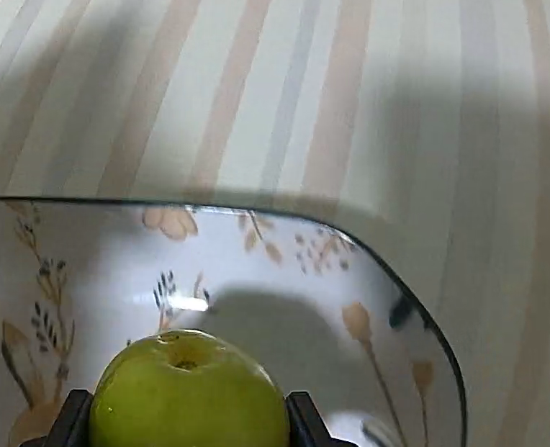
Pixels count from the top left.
what depth is the striped desk at x=263, y=51 at
Answer:
about 0.188 metres
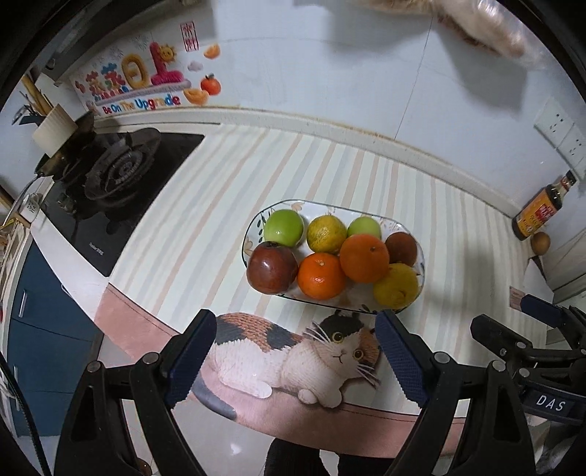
what depth is the striped mat at x=227, y=190 at
Answer:
about 0.403 metres
